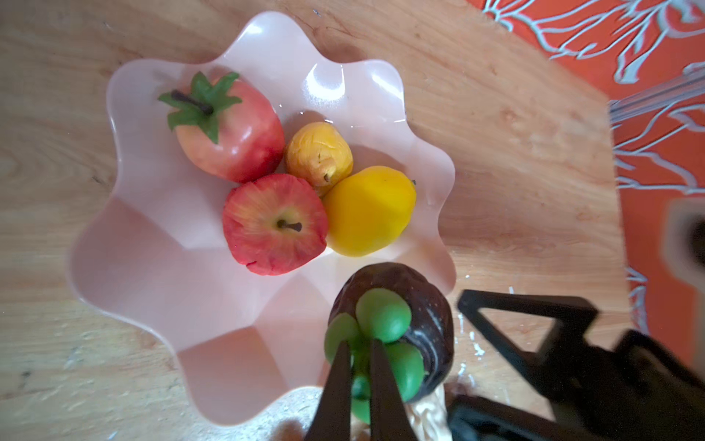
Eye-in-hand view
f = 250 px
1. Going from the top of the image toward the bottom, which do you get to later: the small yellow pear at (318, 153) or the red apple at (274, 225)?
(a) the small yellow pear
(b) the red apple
(b)
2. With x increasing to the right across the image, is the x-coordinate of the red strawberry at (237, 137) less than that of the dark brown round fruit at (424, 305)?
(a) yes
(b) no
(a)
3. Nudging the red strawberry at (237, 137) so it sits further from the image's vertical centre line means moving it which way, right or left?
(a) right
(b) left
(b)
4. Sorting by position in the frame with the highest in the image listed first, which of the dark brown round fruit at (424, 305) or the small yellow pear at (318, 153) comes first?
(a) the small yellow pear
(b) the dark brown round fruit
(a)
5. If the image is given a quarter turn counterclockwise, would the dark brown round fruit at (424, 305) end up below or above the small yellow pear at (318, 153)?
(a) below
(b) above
(b)
